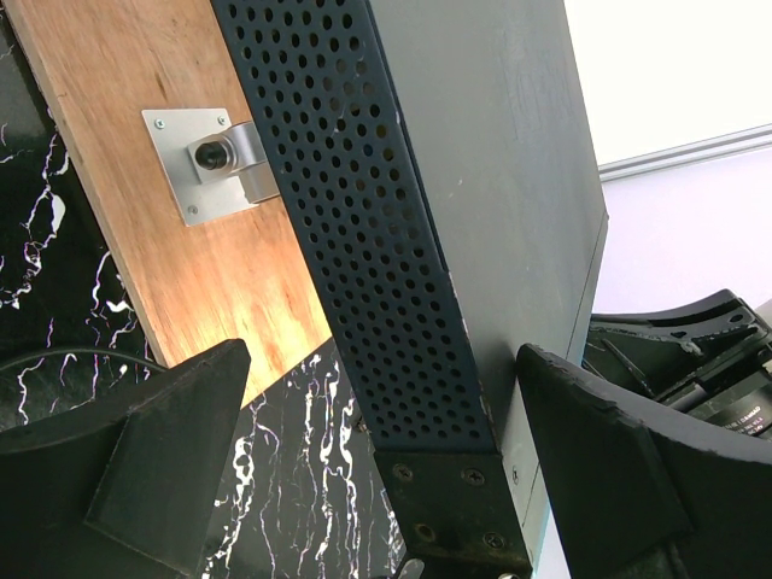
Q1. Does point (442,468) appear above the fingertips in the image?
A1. No.

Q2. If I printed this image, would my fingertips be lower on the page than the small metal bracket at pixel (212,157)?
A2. Yes.

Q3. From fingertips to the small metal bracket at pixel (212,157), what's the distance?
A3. The gap between the jaw tips and the small metal bracket at pixel (212,157) is about 32.4 centimetres.

